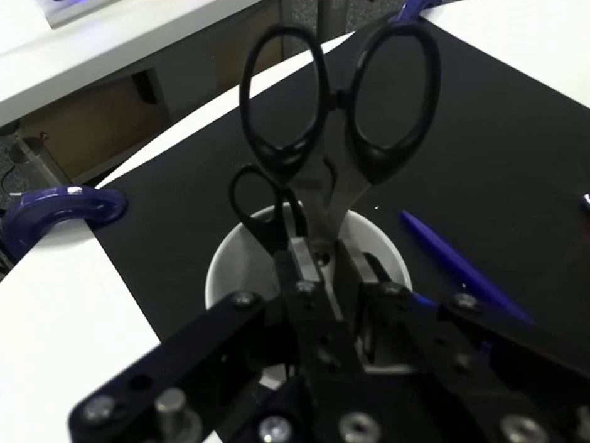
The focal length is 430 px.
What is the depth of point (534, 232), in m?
0.291
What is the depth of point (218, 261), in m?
0.198
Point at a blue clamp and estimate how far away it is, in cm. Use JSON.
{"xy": [54, 205], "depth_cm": 32.5}
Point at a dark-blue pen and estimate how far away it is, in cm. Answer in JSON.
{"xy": [464, 272], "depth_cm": 27.3}
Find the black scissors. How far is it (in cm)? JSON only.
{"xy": [361, 164], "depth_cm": 15.1}
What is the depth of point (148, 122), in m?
0.751
